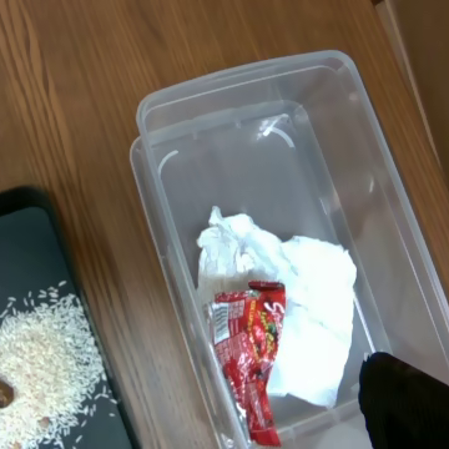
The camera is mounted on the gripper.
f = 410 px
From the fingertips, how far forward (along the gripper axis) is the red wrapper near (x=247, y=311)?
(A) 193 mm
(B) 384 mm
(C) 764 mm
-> A
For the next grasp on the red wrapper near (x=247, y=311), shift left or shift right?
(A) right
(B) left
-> A
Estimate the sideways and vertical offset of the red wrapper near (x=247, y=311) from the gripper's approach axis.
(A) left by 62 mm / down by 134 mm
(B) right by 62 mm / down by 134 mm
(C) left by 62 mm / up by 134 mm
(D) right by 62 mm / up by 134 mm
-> B
